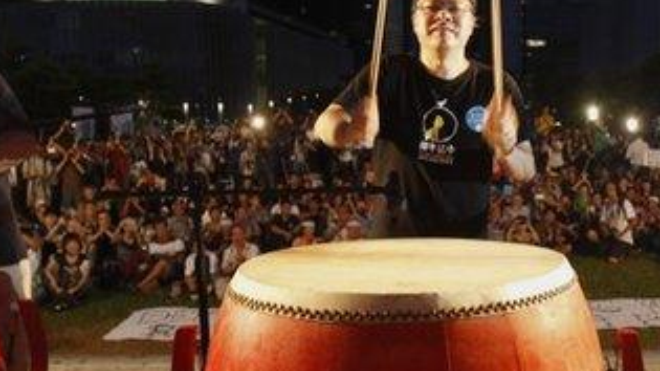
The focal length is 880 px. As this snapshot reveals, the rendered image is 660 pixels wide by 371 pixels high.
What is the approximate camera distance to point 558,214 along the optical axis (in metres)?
10.8

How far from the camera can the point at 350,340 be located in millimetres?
1877

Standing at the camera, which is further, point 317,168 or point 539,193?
point 317,168

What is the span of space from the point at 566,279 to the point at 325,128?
124 centimetres

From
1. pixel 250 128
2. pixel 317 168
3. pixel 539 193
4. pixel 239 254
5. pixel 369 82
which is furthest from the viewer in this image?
pixel 250 128

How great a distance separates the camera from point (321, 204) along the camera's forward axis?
11.0 metres

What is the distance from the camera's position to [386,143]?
3.25m

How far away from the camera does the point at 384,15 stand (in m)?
2.85

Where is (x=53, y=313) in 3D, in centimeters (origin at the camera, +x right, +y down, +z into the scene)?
(-231, 108, 757)

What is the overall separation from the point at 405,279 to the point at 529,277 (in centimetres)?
29

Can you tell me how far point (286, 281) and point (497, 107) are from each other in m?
1.21

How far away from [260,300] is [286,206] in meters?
8.66

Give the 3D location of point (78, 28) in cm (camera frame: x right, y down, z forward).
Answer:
(-2073, -1301, 7570)

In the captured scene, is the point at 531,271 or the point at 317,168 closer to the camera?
the point at 531,271

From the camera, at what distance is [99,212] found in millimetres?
9662

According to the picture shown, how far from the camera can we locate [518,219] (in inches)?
407

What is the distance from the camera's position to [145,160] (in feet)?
56.7

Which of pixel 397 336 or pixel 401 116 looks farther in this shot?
pixel 401 116

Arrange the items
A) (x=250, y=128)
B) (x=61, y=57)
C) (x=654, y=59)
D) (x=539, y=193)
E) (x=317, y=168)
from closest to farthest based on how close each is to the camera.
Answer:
(x=539, y=193) < (x=317, y=168) < (x=250, y=128) < (x=654, y=59) < (x=61, y=57)

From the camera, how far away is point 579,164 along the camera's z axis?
16.5m

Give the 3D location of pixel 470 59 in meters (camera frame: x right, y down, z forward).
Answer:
(0.56, -0.50, 3.47)

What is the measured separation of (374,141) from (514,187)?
8.98m

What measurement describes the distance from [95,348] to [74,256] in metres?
2.54
